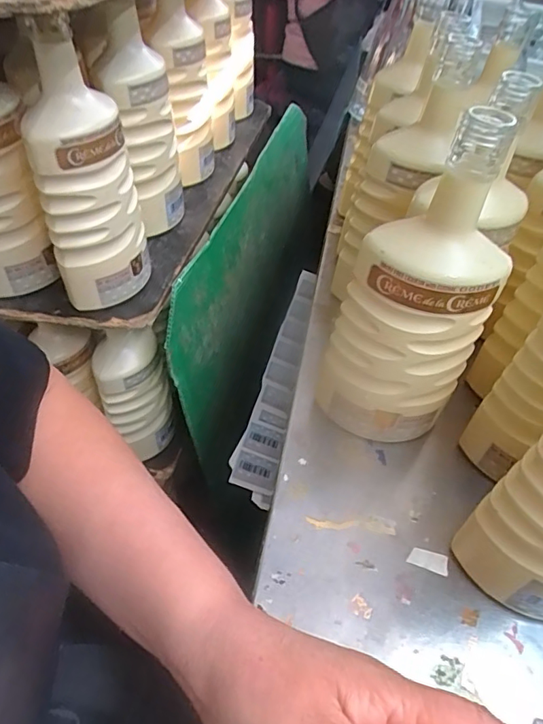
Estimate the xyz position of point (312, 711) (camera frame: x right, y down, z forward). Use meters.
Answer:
(0.016, 0.139, 0.203)

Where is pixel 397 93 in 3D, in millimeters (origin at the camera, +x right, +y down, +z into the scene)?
(117, -248, 467)

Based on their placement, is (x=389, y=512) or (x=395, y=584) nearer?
(x=395, y=584)

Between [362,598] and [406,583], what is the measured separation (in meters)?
0.03

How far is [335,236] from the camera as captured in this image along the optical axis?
0.62 m

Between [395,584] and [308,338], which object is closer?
[395,584]

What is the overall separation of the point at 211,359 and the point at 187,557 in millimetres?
388

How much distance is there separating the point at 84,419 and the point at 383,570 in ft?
0.75

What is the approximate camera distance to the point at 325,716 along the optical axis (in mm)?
202

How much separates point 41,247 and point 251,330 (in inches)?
12.36

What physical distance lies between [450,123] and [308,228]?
0.42 metres

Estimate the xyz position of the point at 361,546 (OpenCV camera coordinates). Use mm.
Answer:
(64, 133, 365)

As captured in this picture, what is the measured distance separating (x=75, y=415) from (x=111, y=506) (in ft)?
0.23

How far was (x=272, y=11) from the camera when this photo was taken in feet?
3.90

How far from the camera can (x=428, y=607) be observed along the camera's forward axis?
34.1 centimetres

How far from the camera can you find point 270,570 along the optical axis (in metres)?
0.35

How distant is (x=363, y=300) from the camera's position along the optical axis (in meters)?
0.35

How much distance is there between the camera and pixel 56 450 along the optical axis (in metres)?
0.30

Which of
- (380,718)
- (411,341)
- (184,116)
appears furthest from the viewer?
(184,116)

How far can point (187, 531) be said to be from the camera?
0.29 m

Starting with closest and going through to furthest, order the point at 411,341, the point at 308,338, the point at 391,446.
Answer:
the point at 411,341 < the point at 391,446 < the point at 308,338

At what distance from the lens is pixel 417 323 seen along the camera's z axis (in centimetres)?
33.7
